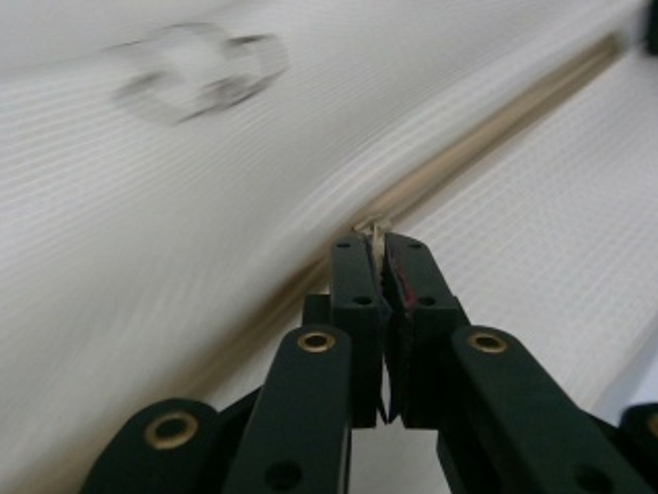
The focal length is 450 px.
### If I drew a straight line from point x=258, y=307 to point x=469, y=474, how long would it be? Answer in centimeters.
8cm.

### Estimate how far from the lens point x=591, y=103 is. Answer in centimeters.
18cm.

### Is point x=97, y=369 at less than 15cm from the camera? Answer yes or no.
Yes.

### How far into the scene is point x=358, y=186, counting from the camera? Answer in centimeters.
14cm.

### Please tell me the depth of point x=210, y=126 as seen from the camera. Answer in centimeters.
18cm.

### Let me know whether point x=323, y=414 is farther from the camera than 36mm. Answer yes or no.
Yes.

